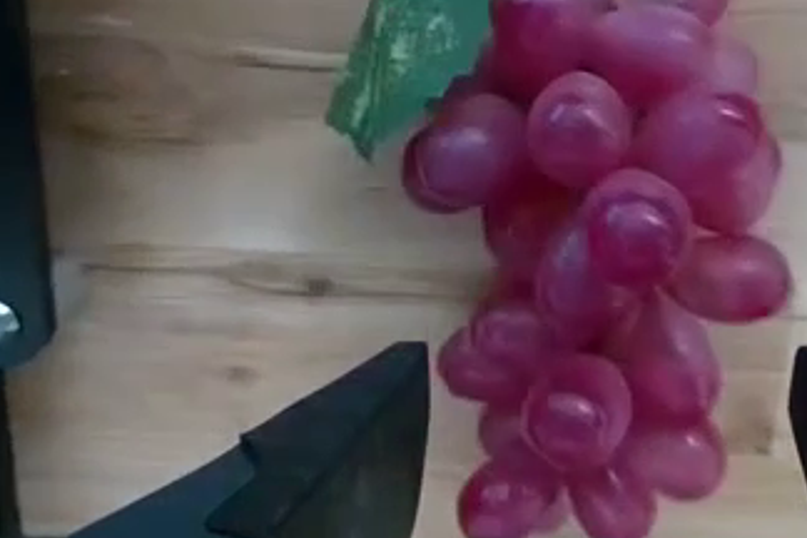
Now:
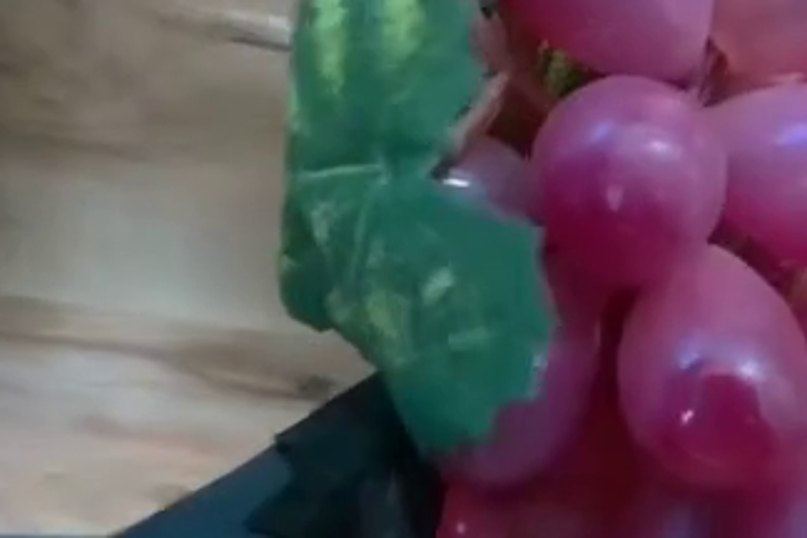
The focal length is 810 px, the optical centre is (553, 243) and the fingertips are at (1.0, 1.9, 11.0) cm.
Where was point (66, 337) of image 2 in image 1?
[158, 267]
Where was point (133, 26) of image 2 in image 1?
[188, 63]
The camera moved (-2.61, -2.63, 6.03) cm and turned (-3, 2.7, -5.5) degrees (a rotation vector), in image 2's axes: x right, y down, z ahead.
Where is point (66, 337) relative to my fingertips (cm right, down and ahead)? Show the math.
Match in image 1: (158, 267)
Lens distortion: small
Without the rotation = (158, 267) rotated by (3, -2.7, 5.5) degrees = (111, 184)
Disparity in y = 184 - 337 = -153 px
Pixels from centre = 184 - 243 = -59 px
Depth = (focal length * move down - pixels from centre * move ahead) / disparity = (810 * (-2.63) - (-59) * 6.03) / (-153) = (-2130.3 - (-355.77)) / (-153) = -1774.53 / (-153) = 11.6 cm
Right of the camera = (x - centre x) * depth / focal length = (66 - 553) * 11.6 / 810 = -7.0 cm
Down from the camera = (y - centre y) * depth / focal length = (337 - 243) * 11.6 / 810 = 1.3 cm
Offset = (right, down, depth) - fingertips = (-7.0, 1.3, 11.6) - (1.0, 1.9, 11.0) = (-8.0, -0.6, 0.6) cm
Between the fingers? no
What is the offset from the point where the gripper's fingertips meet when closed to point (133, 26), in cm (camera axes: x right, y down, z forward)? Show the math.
Match in image 1: (188, 63)
Lens distortion: small
Without the rotation = (188, 63) rotated by (3, -2.7, 5.5) degrees = (157, -24)
Disparity in y = -24 - 26 = -50 px
Pixels from centre = -24 - 243 = -267 px
Depth = (focal length * move down - pixels from centre * move ahead) / disparity = (810 * (-2.63) - (-267) * 6.03) / (-50) = (-2130.3 - (-1610.01)) / (-50) = -520.29 / (-50) = 10.4 cm
Right of the camera = (x - centre x) * depth / focal length = (133 - 553) * 10.4 / 810 = -5.4 cm
Down from the camera = (y - centre y) * depth / focal length = (26 - 243) * 10.4 / 810 = -2.8 cm
Offset = (right, down, depth) - fingertips = (-5.4, -2.8, 10.4) - (1.0, 1.9, 11.0) = (-6.4, -4.7, -0.6) cm
Between the fingers? no
